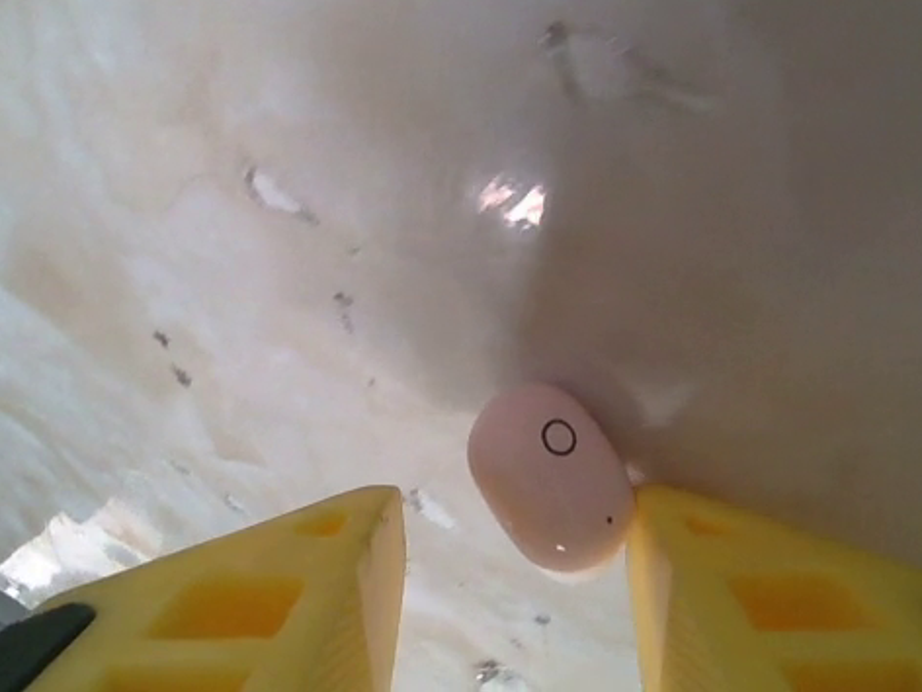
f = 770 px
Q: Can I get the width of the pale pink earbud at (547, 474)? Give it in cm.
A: 1.6 centimeters
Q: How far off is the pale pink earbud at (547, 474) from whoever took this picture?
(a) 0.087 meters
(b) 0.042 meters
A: a
